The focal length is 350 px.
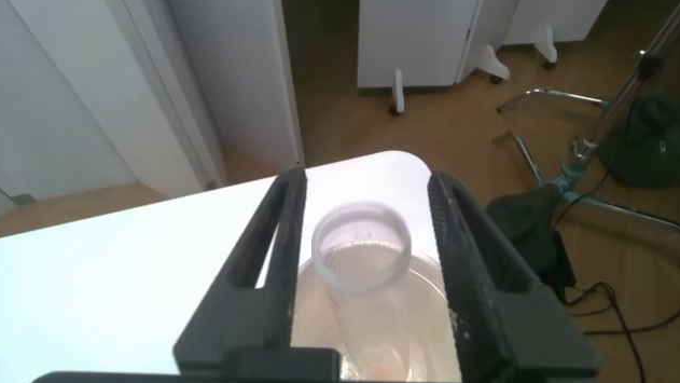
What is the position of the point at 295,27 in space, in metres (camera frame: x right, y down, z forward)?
(-0.224, -0.828, 1.773)

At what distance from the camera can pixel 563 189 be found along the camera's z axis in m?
0.88

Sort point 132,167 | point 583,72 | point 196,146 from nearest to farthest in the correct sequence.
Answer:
point 196,146
point 132,167
point 583,72

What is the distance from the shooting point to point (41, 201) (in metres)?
1.20

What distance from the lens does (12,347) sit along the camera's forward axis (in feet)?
0.67

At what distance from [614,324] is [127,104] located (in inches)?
52.28

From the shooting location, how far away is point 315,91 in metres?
1.47

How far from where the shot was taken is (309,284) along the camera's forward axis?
132mm

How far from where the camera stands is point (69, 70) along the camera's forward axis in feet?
2.84

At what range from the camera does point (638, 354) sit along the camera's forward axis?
84.3 centimetres

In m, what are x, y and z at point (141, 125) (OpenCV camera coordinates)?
(-0.502, -0.166, 0.880)

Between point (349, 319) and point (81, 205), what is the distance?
139.7 centimetres

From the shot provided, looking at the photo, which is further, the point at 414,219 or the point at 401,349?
the point at 414,219

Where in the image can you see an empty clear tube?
[362, 251]

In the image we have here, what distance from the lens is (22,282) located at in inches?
8.95

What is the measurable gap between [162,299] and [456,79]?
4.618 feet

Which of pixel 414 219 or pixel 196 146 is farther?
pixel 196 146

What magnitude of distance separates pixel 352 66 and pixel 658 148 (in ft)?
3.68
